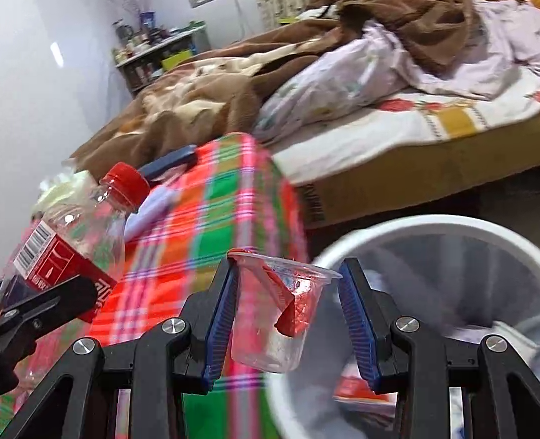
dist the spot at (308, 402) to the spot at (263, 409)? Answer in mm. 38 millimetres
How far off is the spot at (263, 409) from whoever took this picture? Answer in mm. 190 millimetres
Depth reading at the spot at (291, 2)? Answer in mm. 2096 millimetres
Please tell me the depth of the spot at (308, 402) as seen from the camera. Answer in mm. 206 millimetres
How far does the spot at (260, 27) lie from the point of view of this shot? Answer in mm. 2277 millimetres
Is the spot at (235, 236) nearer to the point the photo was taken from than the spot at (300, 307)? No
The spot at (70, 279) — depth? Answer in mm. 120 millimetres
